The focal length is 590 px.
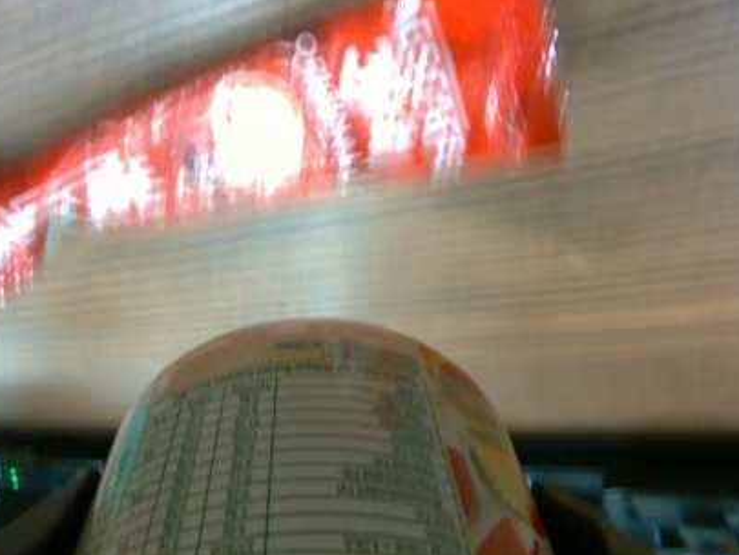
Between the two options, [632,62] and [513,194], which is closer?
[632,62]

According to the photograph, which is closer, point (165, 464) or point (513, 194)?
point (165, 464)

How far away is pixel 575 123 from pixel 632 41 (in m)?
0.019

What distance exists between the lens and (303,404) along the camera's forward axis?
7.3 cm

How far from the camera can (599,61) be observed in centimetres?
10.4

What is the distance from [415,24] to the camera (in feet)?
0.308

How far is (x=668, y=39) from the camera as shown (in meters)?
0.099

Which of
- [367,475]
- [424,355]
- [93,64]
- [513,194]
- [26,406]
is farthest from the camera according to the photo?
[26,406]

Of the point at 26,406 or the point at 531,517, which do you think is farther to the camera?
the point at 26,406

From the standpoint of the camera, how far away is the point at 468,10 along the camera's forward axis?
0.299 ft

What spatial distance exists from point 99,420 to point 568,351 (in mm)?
312

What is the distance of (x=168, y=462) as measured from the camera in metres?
0.070

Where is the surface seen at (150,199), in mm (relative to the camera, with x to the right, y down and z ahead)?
(-47, -16, 123)

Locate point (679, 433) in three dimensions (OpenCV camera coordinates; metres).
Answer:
(0.135, 0.069, 0.269)

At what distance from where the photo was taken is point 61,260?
185mm

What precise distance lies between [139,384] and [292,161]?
0.743ft

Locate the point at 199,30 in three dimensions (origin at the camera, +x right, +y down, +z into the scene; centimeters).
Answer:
(-3.0, -4.4, 10.4)

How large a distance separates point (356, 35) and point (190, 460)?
0.070m

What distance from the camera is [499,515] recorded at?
0.071 meters

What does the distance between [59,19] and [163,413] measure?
76 millimetres

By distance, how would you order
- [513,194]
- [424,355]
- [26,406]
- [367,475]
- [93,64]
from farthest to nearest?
[26,406]
[513,194]
[93,64]
[424,355]
[367,475]

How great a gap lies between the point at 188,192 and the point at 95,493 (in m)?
0.062

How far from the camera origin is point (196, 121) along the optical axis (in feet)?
0.362
